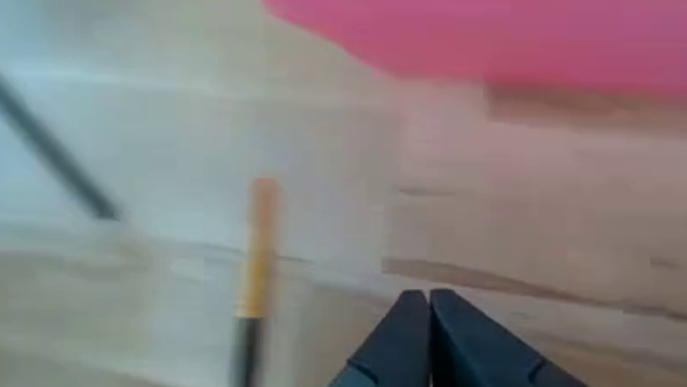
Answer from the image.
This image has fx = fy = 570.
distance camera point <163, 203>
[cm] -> 18.5
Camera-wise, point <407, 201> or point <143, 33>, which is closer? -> point <407, 201>
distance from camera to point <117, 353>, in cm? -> 18.4
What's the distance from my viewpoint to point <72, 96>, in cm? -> 19.9
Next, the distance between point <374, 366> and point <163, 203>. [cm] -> 13.1
